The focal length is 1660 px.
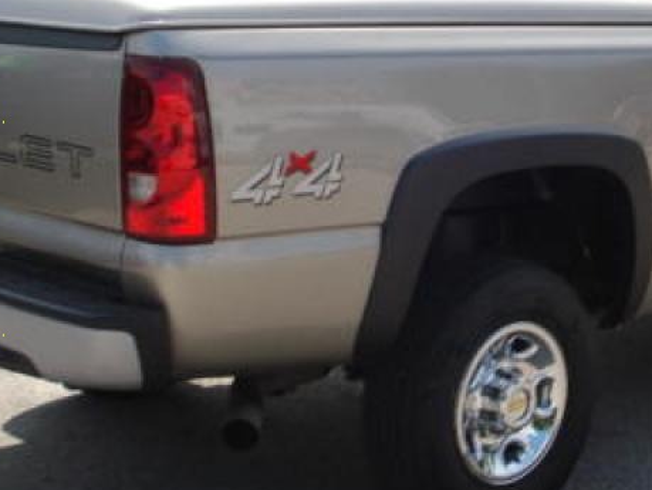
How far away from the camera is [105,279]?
3.97 metres

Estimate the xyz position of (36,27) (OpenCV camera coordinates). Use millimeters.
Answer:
(-702, -529, 4060)

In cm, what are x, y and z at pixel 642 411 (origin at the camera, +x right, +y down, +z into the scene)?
(113, 60, 591)

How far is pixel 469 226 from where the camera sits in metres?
4.79

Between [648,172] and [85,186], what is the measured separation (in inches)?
66.9

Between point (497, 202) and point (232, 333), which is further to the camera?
point (497, 202)

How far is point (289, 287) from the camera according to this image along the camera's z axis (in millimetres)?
3978

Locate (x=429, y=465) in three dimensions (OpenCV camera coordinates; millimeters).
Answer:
(272, 576, 4366)

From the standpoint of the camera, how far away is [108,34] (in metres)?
3.86

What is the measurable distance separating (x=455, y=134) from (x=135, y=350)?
3.32 ft

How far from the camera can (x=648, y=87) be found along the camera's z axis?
4735 millimetres

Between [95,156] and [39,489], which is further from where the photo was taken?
[39,489]

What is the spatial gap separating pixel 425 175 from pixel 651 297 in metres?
1.18

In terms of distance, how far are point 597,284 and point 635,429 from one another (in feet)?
2.85

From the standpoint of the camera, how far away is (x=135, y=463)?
526 cm

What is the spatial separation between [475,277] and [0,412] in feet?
6.70

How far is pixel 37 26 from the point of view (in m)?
4.05

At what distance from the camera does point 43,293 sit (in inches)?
158

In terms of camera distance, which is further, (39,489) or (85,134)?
(39,489)

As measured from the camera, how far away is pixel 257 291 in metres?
3.93

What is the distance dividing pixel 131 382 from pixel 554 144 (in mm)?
1348
